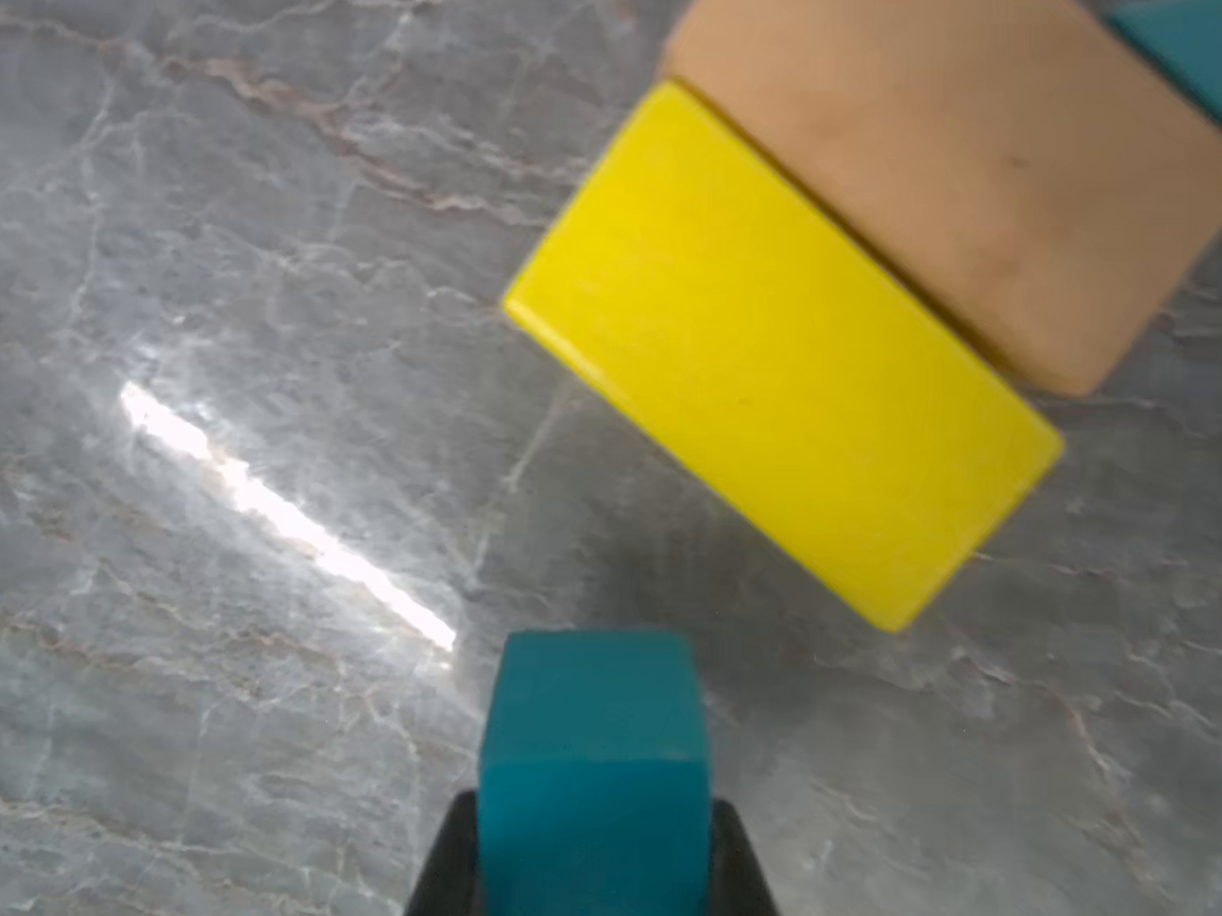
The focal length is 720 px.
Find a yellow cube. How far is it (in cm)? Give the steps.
Location: (694, 290)
Edge pixels: (582, 189), (982, 538)
Apparent size = √((982 − 582)² + (538 − 189)²) = 531 px
Real size ≈ 6.0 cm
Distance from the camera = focal length × real size / apparent size = 720 × 6.0 / 531 = 8.1 cm
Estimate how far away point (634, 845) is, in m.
0.073
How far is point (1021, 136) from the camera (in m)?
0.078
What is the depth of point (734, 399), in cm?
8.3
